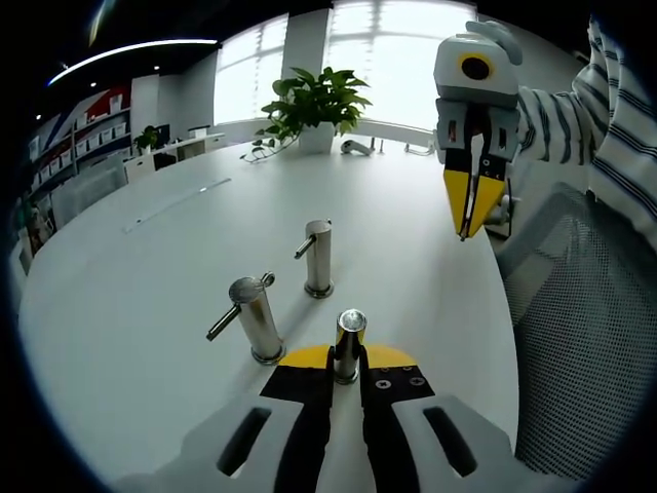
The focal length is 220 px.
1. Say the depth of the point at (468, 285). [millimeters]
213 millimeters.
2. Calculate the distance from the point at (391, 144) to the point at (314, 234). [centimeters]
143.9 centimeters.
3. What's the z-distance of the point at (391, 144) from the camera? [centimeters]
134.6 centimeters.
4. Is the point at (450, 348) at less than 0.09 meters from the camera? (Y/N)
N.
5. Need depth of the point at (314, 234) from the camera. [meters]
0.154 meters.
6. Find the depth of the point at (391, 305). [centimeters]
18.5 centimeters.
